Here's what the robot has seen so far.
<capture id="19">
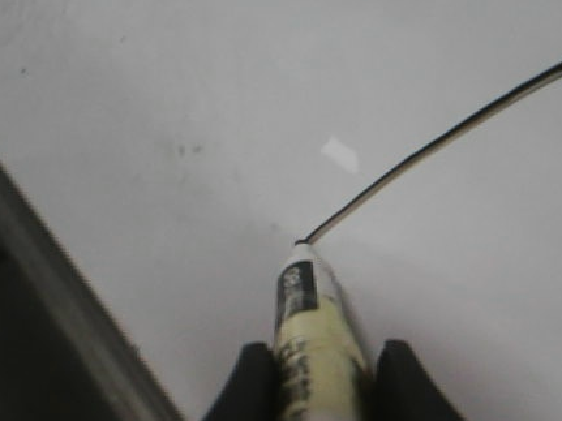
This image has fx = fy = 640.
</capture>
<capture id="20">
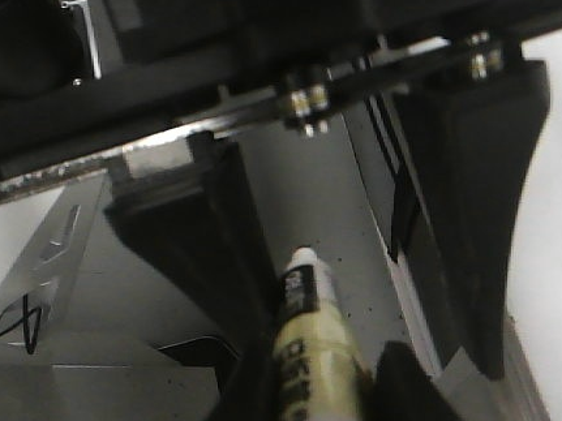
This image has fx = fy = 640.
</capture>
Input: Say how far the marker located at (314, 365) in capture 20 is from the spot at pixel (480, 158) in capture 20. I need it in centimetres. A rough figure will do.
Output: ~7 cm
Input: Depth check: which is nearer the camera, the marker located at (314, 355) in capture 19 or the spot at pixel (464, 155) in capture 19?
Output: The marker located at (314, 355) in capture 19
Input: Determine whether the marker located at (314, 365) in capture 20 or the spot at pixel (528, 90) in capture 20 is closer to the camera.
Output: The marker located at (314, 365) in capture 20
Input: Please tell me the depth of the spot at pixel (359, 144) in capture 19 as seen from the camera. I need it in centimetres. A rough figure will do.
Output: ~17 cm
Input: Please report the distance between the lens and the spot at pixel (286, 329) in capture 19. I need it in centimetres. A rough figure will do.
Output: ~12 cm
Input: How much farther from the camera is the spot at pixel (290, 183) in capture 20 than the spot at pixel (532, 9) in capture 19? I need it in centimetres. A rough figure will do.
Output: 119 cm
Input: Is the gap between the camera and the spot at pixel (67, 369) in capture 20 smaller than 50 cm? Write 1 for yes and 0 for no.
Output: 0
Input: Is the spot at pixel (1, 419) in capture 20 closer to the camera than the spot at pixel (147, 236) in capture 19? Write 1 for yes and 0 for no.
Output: 0
